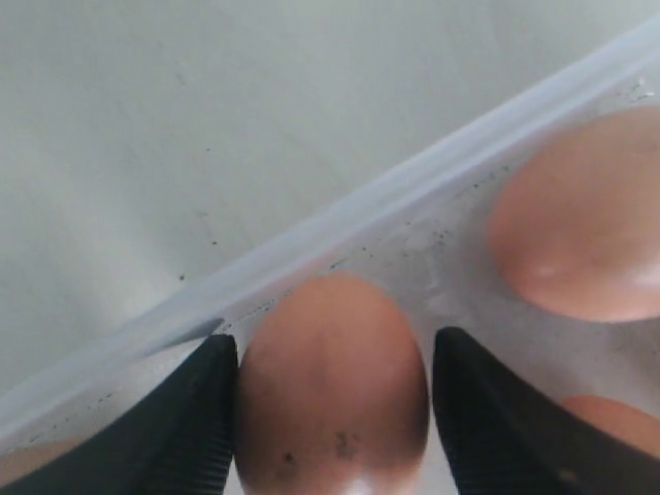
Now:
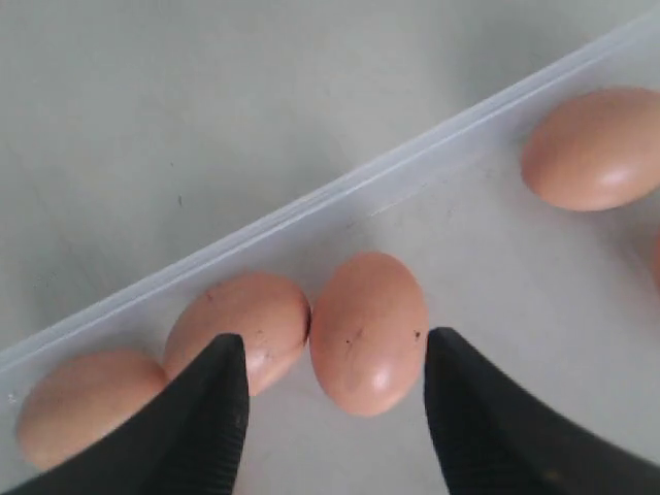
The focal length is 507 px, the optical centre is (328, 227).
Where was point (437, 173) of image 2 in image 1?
[347, 198]
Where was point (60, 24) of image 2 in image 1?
out of view
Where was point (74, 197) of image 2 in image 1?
out of view
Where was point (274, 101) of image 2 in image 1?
[96, 95]
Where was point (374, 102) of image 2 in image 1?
[249, 91]
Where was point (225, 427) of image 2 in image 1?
on the gripper
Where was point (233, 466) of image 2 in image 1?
on the gripper
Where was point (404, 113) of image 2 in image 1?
[295, 107]
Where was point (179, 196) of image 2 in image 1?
out of view
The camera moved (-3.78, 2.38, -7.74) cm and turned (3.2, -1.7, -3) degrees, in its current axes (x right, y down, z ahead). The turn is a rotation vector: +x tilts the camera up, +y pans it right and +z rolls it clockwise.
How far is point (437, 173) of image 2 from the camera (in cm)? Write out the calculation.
Same point in image 1: (347, 198)
Lens distortion: small
Without the rotation = (347, 198) rotated by (-3.2, 1.7, 3) degrees = (363, 228)
Shift in x = 363 − 437 = -74 px
Pixels from centre = 363 − 328 = 35 px
Depth = (focal length × move right − pixels from centre × move ahead) / shift = (507 × (-3.78) − 35 × (-7.74)) / (-74) = (-1916.46 − (-270.9)) / (-74) = -1645.56 / (-74) = 22.2 cm
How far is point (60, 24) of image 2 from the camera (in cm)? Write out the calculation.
Same point in image 1: out of view, so can't triangulate
Estimated depth ≈ 24.9 cm
